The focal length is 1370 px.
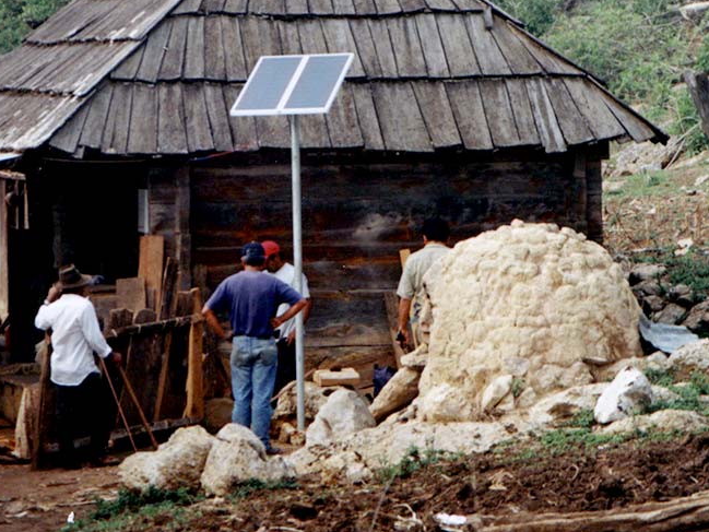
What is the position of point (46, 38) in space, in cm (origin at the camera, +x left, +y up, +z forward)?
(360, 265, 1597)

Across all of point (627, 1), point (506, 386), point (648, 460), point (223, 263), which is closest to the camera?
point (648, 460)

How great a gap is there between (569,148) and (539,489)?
6.58m

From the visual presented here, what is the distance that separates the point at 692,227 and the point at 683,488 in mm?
13317

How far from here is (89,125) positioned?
39.9ft

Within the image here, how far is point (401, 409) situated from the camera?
10.5m

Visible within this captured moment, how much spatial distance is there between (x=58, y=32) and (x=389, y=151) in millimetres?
5285

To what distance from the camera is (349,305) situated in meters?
13.2

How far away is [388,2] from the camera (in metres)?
14.1

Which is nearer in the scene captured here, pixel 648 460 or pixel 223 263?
pixel 648 460

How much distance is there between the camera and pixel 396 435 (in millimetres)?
8673

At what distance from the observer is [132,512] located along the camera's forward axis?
8091 millimetres

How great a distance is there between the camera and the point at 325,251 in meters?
13.1

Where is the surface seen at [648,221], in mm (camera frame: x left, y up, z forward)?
(-4363, 665, 20359)

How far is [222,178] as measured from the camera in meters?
12.8

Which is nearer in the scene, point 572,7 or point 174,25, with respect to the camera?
point 174,25

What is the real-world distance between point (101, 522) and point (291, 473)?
118 centimetres

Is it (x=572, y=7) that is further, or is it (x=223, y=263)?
(x=572, y=7)

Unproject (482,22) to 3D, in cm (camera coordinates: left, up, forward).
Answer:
(-130, 247, 1391)

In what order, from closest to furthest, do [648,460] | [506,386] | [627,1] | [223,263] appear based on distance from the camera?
[648,460] → [506,386] → [223,263] → [627,1]

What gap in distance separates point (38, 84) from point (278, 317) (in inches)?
182

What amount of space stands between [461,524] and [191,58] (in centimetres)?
772

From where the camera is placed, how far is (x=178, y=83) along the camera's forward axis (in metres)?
12.8
